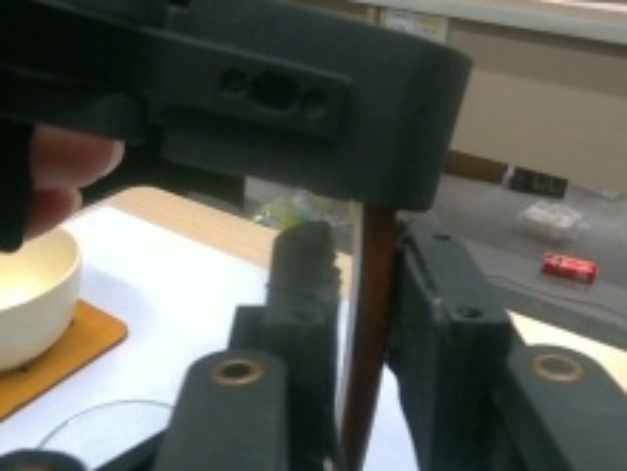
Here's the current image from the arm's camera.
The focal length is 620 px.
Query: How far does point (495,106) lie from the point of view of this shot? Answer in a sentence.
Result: The depth at point (495,106) is 1.61 metres.
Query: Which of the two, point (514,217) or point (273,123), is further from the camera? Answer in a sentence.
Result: Of point (514,217) and point (273,123), the camera is farther from point (514,217).
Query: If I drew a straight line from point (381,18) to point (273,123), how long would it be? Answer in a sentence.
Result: Point (273,123) lies at a distance from point (381,18) of about 1.68 metres.
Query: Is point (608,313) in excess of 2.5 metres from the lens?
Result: No
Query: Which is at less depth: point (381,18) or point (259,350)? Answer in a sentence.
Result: Comparing how far point (381,18) and point (259,350) are from the camera, the nearer is point (259,350).
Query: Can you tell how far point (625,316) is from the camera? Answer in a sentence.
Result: The distance from the camera to point (625,316) comes out to 1.65 metres.
